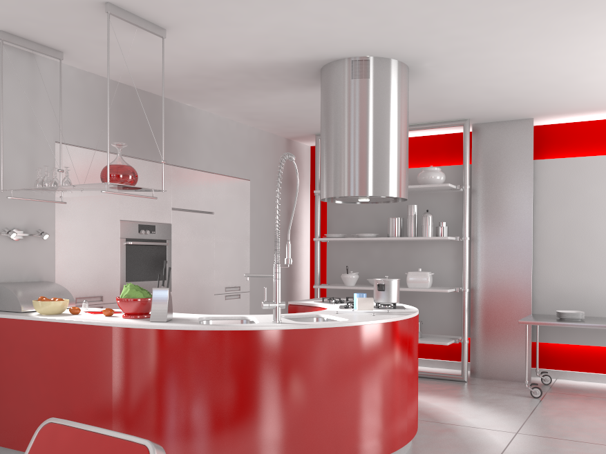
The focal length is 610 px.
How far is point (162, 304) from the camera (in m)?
3.274
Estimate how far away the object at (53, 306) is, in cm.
367.7
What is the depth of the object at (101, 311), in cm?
380.2
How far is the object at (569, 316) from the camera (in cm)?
548.6
